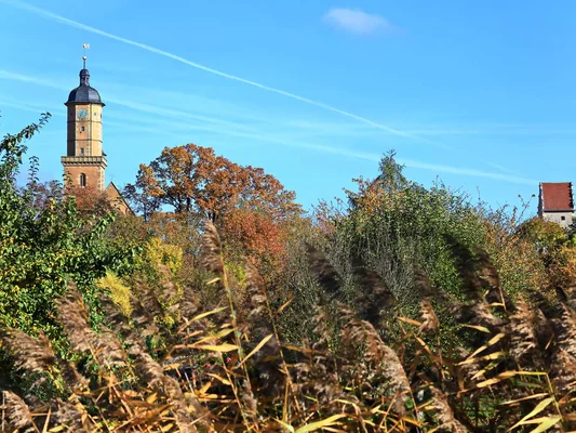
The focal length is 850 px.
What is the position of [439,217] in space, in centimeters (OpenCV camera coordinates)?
(506, 2, 2844)

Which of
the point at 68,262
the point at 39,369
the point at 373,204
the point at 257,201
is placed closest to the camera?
the point at 39,369

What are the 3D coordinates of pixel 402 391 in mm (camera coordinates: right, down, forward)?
(432, 658, 3202)

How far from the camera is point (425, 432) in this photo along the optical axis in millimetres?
3343

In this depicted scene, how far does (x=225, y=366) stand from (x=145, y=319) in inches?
15.7

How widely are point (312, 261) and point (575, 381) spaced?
3.60ft

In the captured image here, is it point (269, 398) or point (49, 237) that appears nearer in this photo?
point (269, 398)

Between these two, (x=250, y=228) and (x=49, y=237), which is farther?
(x=250, y=228)

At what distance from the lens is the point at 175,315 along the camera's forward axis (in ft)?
13.3

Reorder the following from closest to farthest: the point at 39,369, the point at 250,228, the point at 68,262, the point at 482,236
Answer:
the point at 39,369
the point at 68,262
the point at 482,236
the point at 250,228

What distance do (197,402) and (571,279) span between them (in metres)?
1.89

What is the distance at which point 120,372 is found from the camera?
4.24 m

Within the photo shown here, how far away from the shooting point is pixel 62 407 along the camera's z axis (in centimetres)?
342

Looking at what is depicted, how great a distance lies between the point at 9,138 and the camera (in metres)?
15.5

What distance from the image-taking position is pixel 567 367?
9.93ft

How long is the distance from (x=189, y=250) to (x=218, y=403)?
163ft

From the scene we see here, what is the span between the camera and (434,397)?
9.90 feet

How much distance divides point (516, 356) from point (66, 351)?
11.8m

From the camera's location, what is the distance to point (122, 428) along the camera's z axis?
3.49m

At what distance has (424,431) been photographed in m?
3.41

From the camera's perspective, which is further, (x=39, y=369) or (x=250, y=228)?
(x=250, y=228)

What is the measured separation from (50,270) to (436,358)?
12097 mm

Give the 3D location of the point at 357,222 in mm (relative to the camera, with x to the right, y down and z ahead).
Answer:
(2420, 208, 29730)
